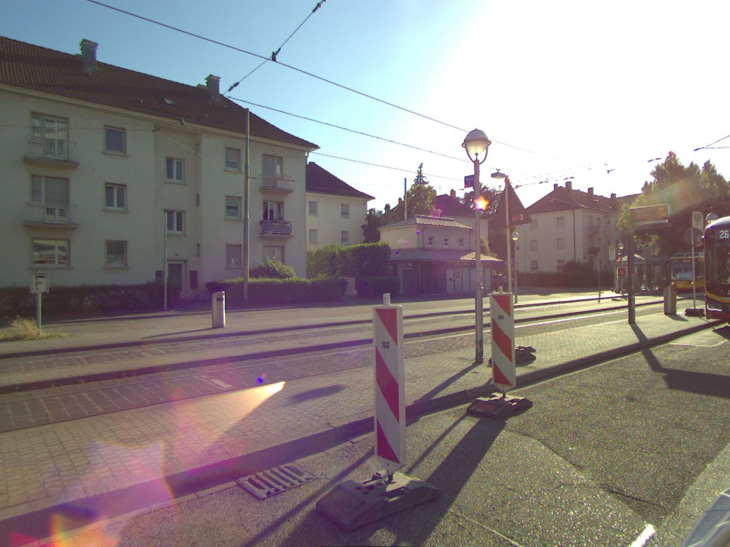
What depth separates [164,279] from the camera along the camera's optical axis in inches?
837

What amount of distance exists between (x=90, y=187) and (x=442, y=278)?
23608mm

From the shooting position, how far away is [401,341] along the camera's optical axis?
34.6ft

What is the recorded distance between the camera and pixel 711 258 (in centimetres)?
1302

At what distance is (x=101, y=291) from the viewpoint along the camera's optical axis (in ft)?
64.6

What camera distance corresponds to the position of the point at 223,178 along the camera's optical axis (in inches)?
1083

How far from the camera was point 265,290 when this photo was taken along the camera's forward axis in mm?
24278

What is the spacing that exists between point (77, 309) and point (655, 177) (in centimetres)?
5879

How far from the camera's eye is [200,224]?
26746mm

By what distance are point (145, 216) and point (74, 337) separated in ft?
48.4

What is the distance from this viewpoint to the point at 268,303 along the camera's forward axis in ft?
80.0

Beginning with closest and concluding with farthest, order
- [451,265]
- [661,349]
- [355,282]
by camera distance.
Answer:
[661,349] → [355,282] → [451,265]

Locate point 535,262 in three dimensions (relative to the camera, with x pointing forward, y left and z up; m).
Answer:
(65.12, -24.69, 1.55)

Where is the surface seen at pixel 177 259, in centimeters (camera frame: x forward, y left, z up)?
(2654, 1089, 81)

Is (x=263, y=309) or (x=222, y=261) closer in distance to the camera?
(x=263, y=309)

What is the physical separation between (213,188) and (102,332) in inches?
631

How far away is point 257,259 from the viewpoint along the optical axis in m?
29.0

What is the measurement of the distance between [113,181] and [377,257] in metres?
16.2

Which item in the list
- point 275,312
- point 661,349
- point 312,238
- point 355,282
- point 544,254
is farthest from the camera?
point 544,254

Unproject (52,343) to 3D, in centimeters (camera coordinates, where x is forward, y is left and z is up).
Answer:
(1046, 713, -154)

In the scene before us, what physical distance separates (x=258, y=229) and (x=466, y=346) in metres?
21.7

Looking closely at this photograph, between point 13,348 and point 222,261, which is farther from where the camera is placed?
point 222,261
